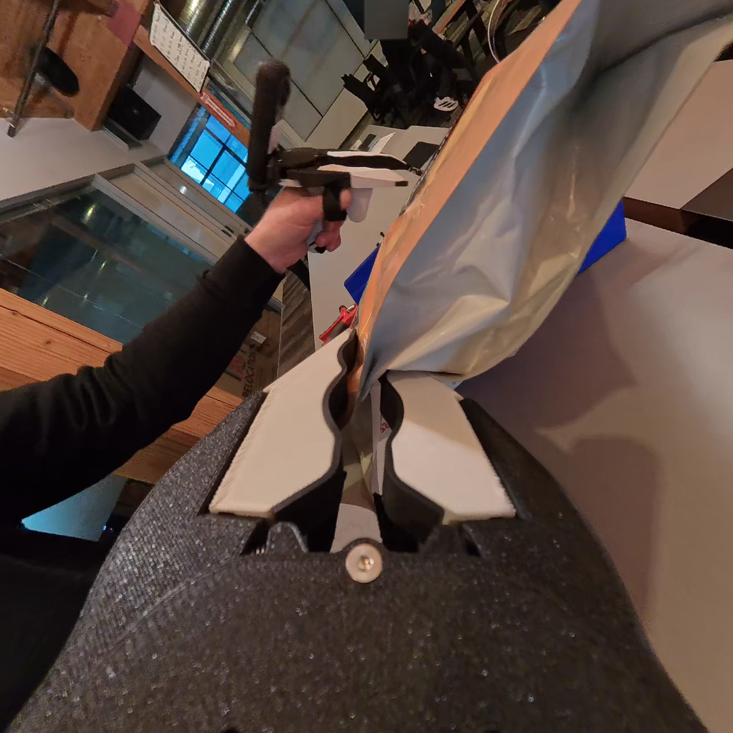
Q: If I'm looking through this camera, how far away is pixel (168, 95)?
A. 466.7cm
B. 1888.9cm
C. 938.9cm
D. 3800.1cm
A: A.
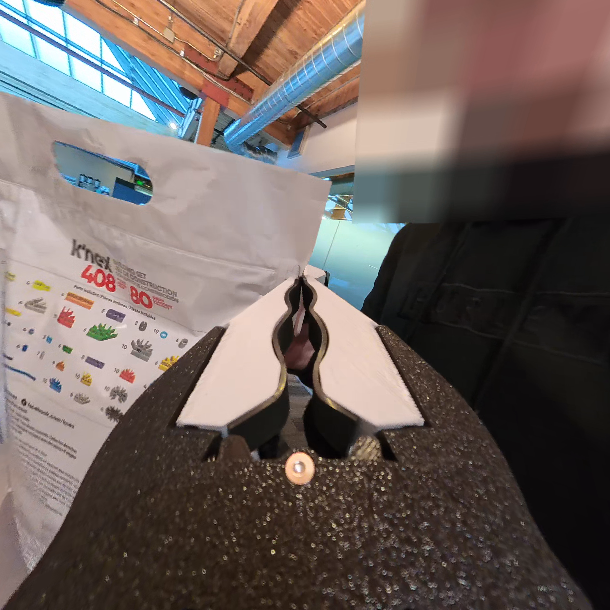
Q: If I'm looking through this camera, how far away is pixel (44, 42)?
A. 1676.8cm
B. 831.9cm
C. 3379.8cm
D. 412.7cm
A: D.
